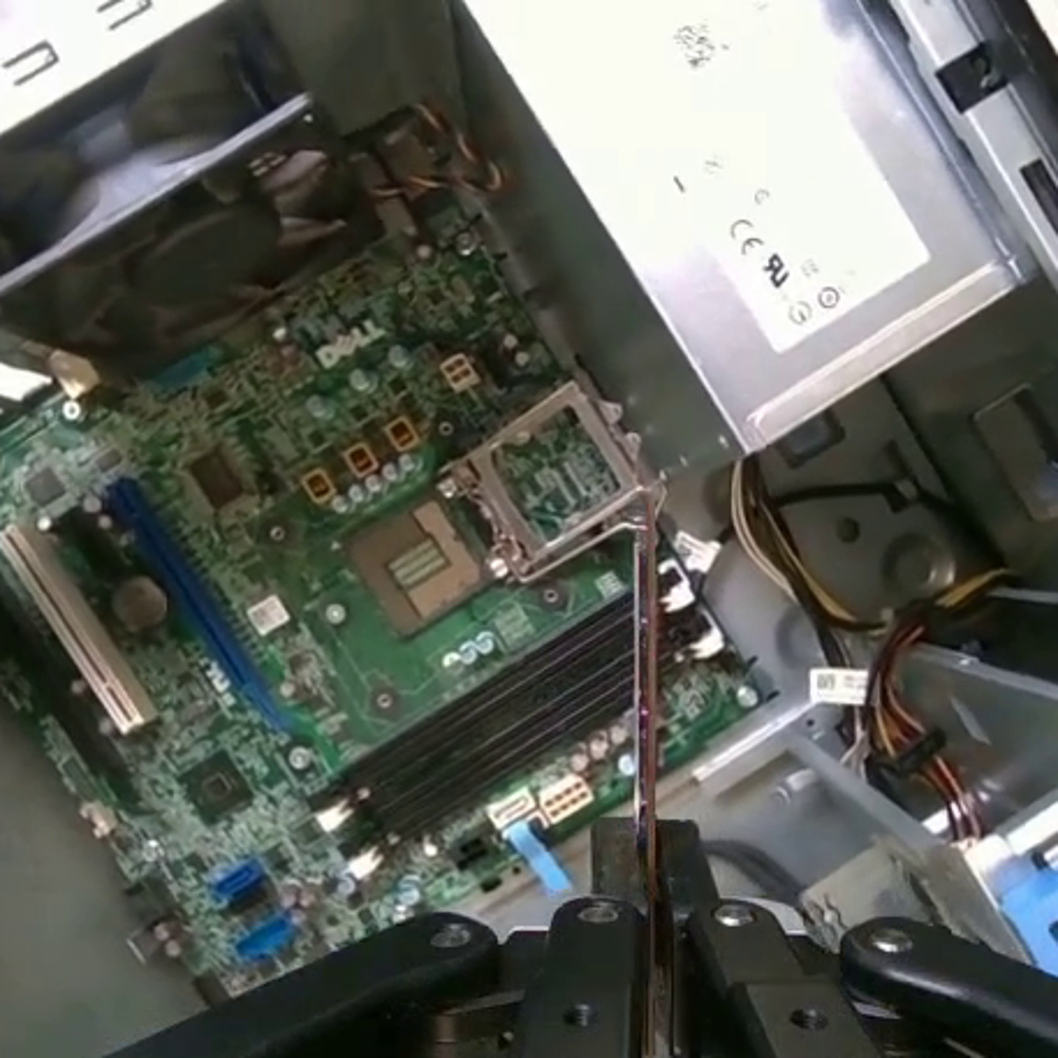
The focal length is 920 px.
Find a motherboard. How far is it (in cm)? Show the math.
Pixel: (295, 591)
Edges: (64, 779), (632, 458)
Size in the image = √((632 − 64)² + (779 − 458)²) = 652 px
Actual size ≈ 24.8 cm
Depth = focal length × actual size / size in the image = 920 × 24.8 / 652 = 35.0 cm
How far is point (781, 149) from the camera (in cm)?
20.9
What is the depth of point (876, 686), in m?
0.325
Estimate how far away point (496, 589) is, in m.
0.352
